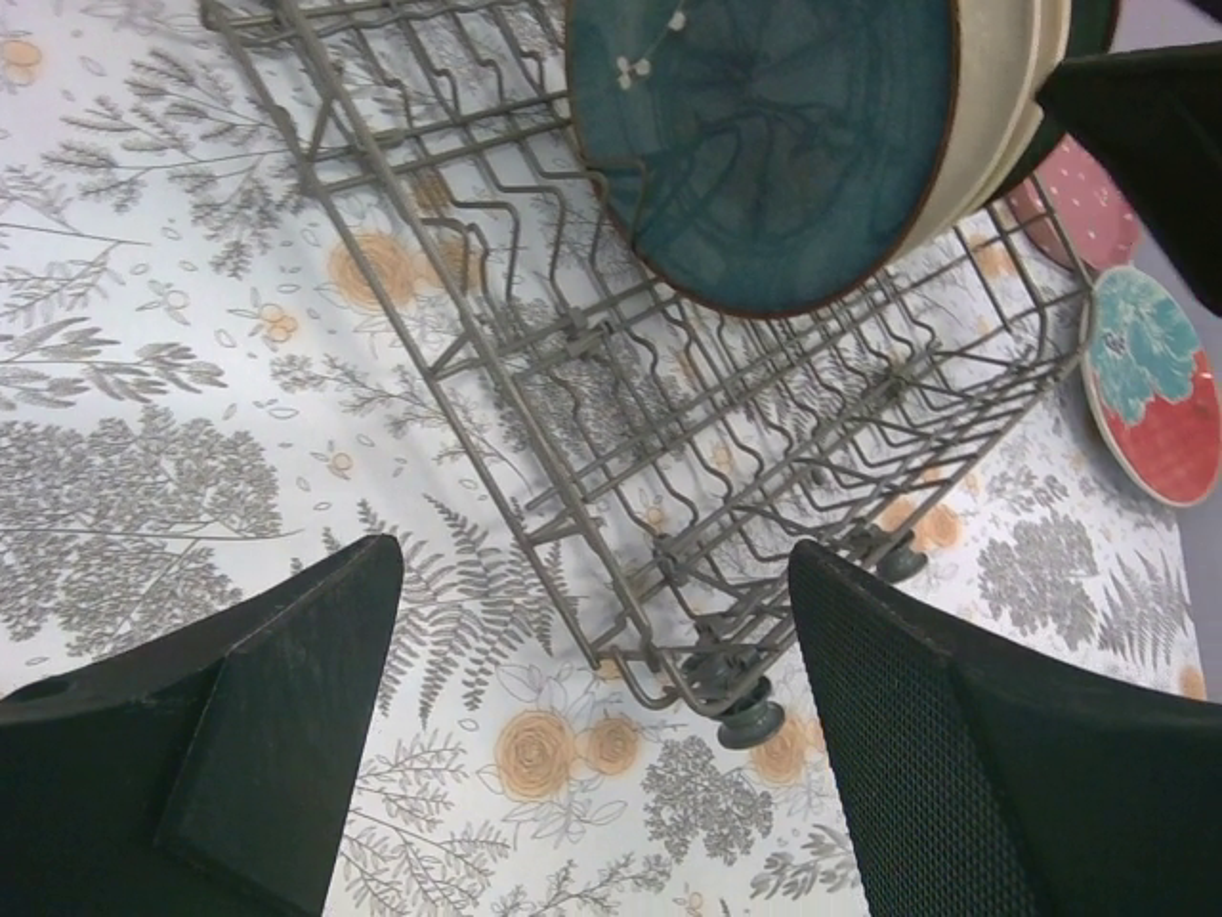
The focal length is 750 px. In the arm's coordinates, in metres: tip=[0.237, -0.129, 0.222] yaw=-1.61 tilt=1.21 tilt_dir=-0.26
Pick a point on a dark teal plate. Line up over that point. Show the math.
Dark teal plate: at (766, 153)
Where the gripper would land: (349, 616)
Gap right in the image ≈ 0.134 m
Gap up in the image ≈ 0.202 m
Image right, in the arm's axes = (cos(yaw), sin(yaw)) = (cos(-1.61), sin(-1.61)) = (-0.039, -0.999)
Image up, in the arm's axes = (-sin(yaw), cos(yaw)) = (0.999, -0.039)
Move = gap right * image right + gap up * image up = 0.134 * (-0.039, -0.999) + 0.202 * (0.999, -0.039) = (0.197, -0.142) m
New position = tip + move = (0.237, -0.129) + (0.197, -0.142) = (0.434, -0.271) m
Distance to move = sqrt(0.197^2 + (-0.142)^2) = 0.243 m
Lined up before the move (within 0.02 m)? 0.243 >= 0.02, so no
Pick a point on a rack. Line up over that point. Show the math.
Rack: at (770, 434)
Where the gripper would land: (349, 616)
Gap right in the image ≈ 0.234 m
Gap up in the image ≈ 0.118 m
Image right, in the arm's axes = (cos(yaw), sin(yaw)) = (cos(-1.61), sin(-1.61)) = (-0.039, -0.999)
Image up, in the arm's axes = (-sin(yaw), cos(yaw)) = (0.999, -0.039)
Move = gap right * image right + gap up * image up = 0.234 * (-0.039, -0.999) + 0.118 * (0.999, -0.039) = (0.109, -0.238) m
New position = tip + move = (0.237, -0.129) + (0.109, -0.238) = (0.346, -0.367) m
Distance to move = sqrt(0.109^2 + (-0.238)^2) = 0.262 m
Lined up before the move (within 0.02 m)? 0.262 >= 0.02, so no
